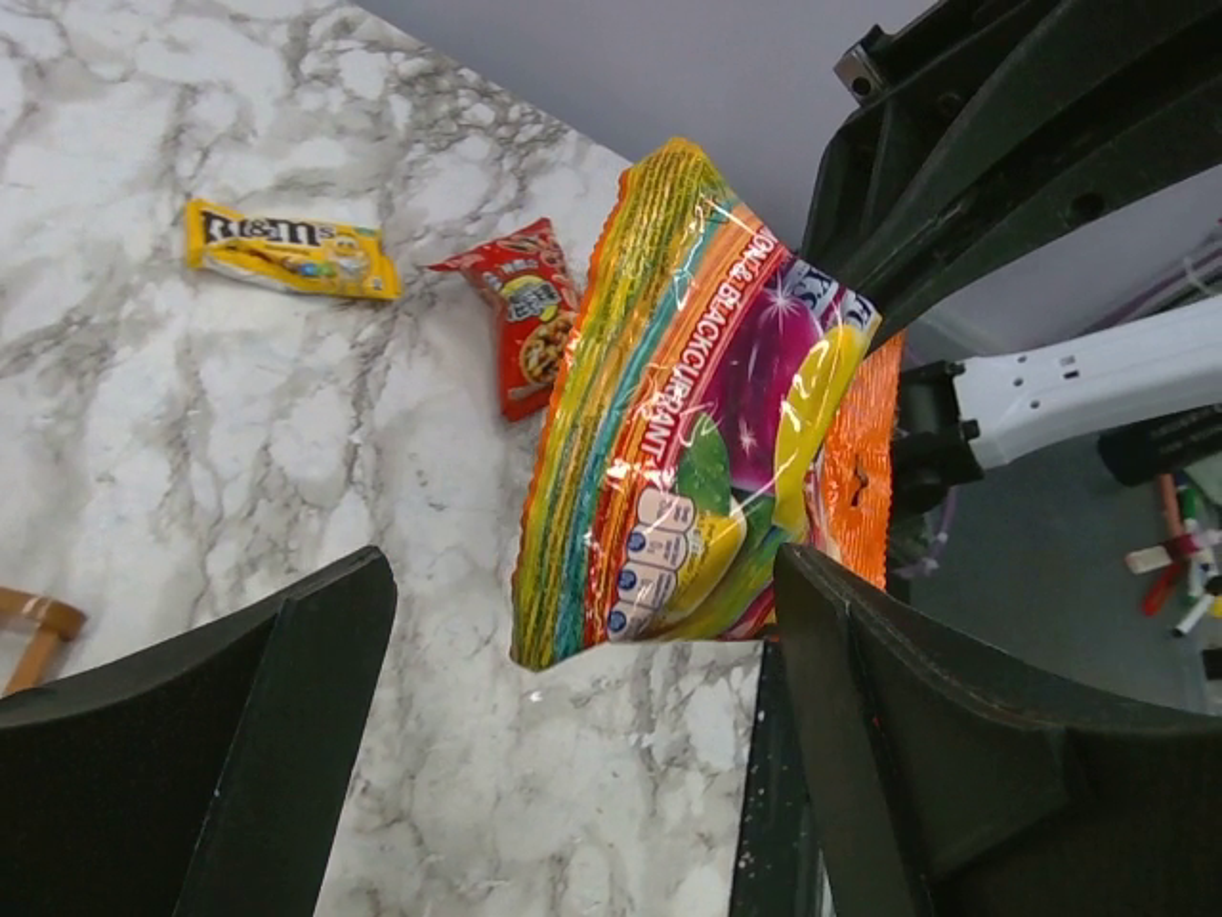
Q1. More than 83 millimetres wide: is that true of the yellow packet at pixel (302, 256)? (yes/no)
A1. No.

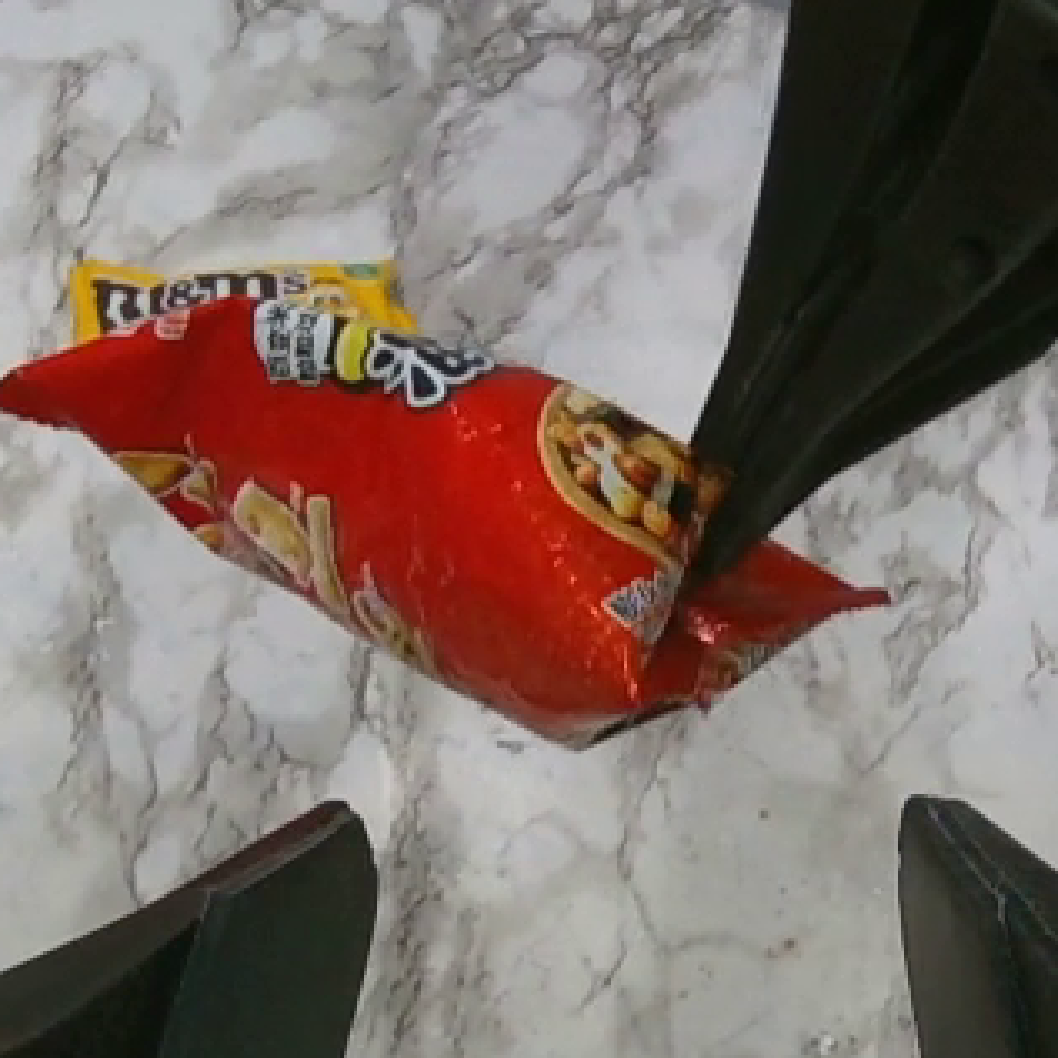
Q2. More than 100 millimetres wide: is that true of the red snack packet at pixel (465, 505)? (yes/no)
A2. No.

